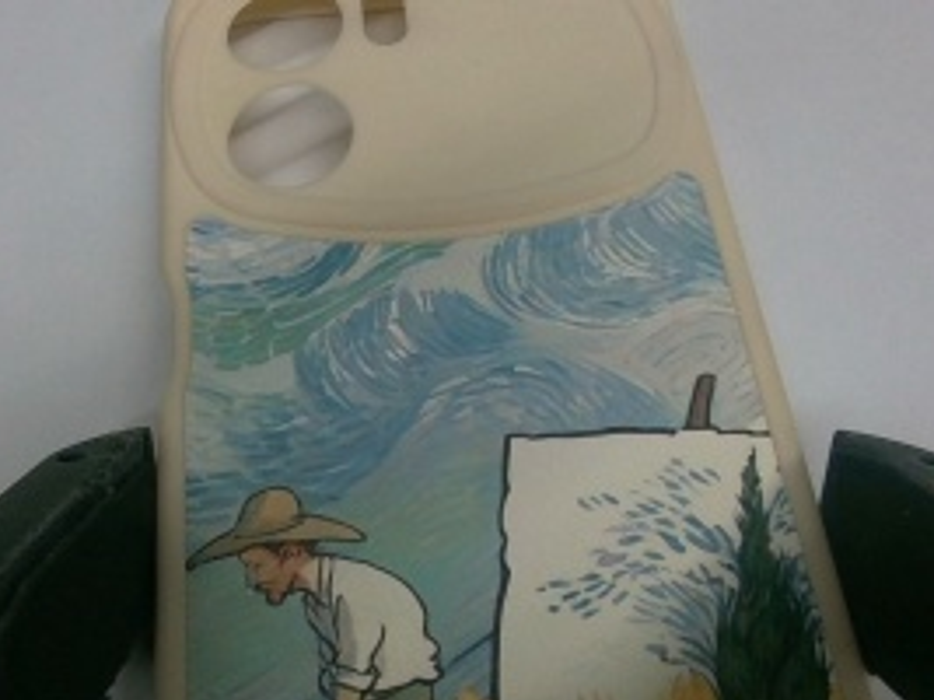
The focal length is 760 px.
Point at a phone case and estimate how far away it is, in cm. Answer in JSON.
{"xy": [505, 638], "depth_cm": 8.7}
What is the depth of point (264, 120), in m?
0.126
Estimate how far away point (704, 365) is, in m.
0.099
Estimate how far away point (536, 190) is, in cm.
10.9
